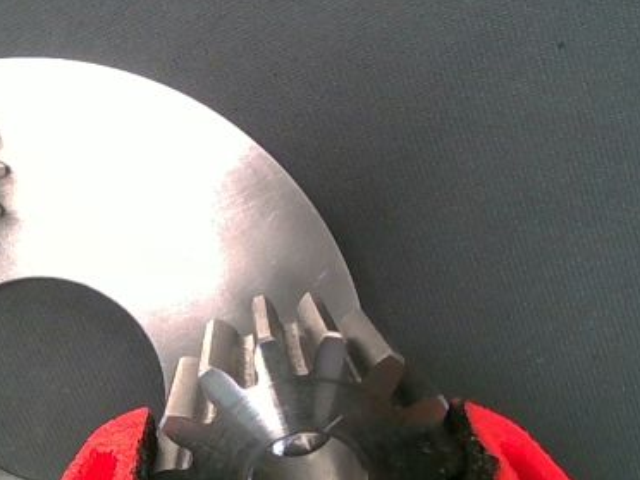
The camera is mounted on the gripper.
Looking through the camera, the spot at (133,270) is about 130 millimeters away.
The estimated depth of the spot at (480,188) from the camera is 145 millimeters.
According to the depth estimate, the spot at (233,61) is 133 millimeters from the camera.
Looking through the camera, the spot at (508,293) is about 150 millimeters away.
